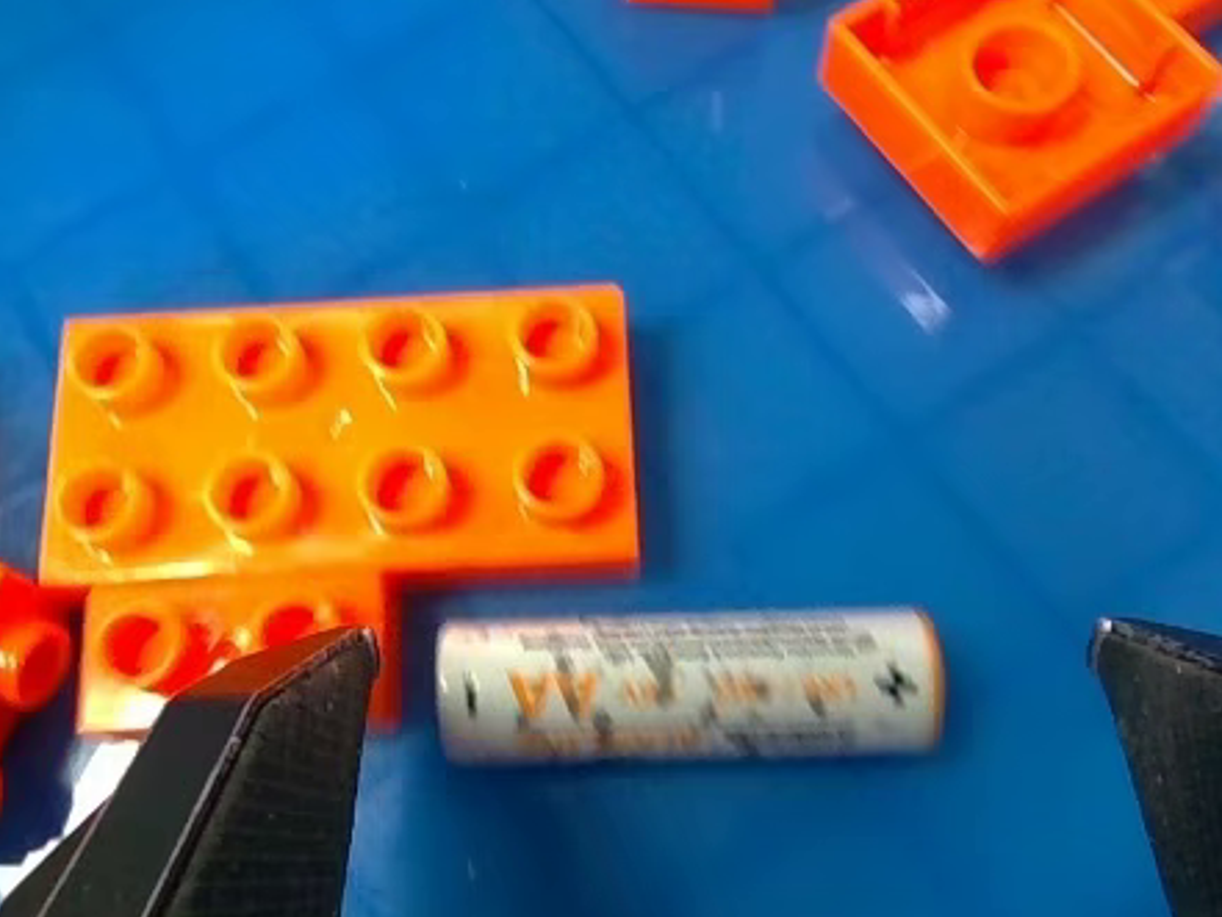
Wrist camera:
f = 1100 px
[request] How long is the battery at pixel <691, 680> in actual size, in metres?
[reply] ~0.050 m
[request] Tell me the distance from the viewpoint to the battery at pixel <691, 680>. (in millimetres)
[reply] ~107 mm
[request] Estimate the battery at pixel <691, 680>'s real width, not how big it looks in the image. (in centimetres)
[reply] ~1.5 cm
